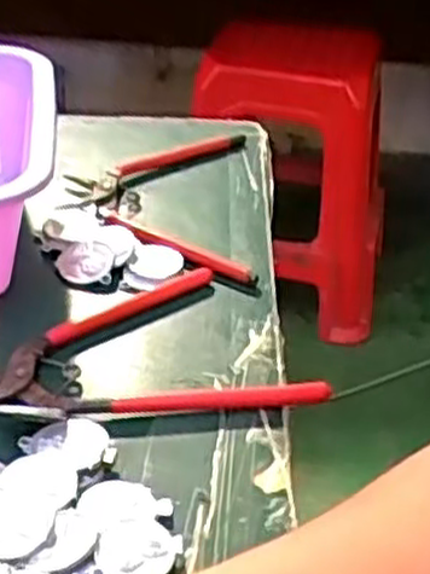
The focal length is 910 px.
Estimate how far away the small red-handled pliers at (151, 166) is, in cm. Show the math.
Edge pixels: (63, 175), (253, 284)
Physical size across the line of sight ≈ 13.3 cm
Size in pixels = sqrt((253 - 63)^2 + (284 - 175)^2) = 219 px
Distance = focal length * physical size / size in pixels = 910 * 13.3 / 219 = 55.3 cm
